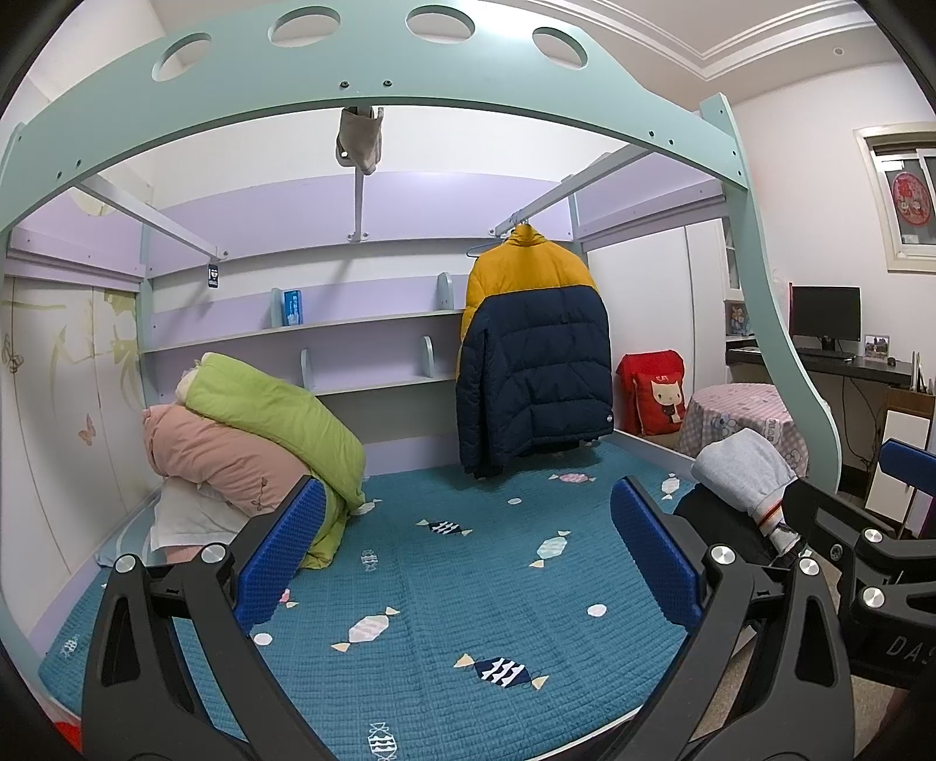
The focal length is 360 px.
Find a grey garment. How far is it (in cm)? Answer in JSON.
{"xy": [358, 144], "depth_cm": 44.1}
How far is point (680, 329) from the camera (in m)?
1.759
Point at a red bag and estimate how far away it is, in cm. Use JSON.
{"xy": [661, 408], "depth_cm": 148.6}
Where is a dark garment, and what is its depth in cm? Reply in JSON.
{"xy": [534, 373], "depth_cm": 114.6}
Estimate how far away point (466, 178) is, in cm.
123.4
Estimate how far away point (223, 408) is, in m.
0.744
